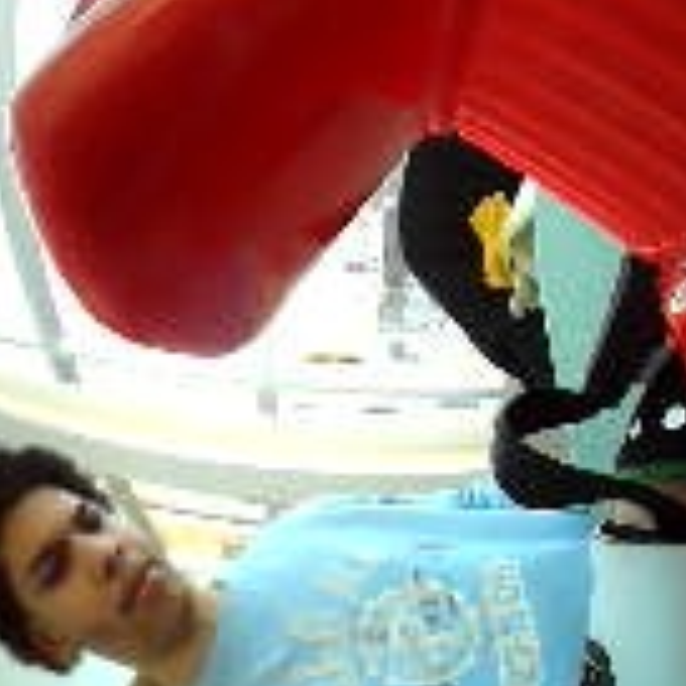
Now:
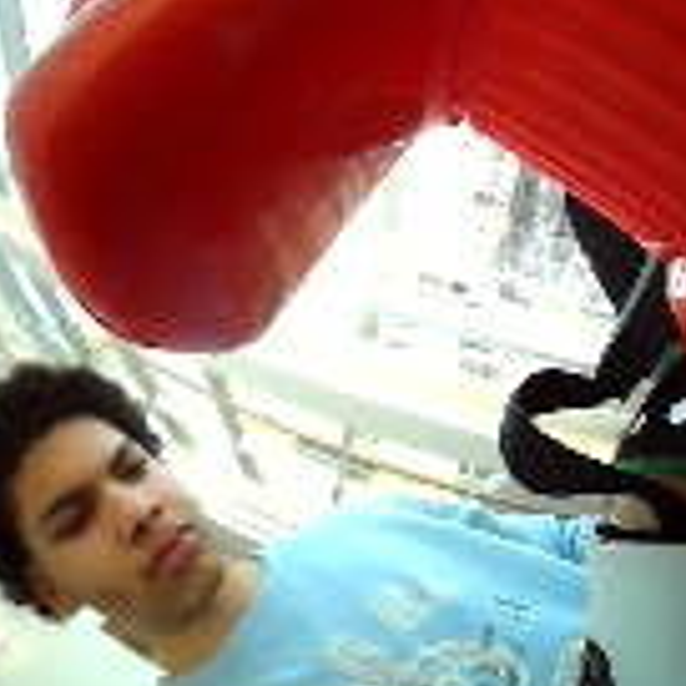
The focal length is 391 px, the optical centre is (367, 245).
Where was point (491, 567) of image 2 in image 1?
[408, 526]
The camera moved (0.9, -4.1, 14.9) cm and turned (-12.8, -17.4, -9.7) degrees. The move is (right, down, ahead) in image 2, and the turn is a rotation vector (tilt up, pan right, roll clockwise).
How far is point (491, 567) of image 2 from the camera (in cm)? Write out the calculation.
Same point in image 1: (408, 526)
Lens distortion: too large to triangulate
Depth ≈ 29.4 cm
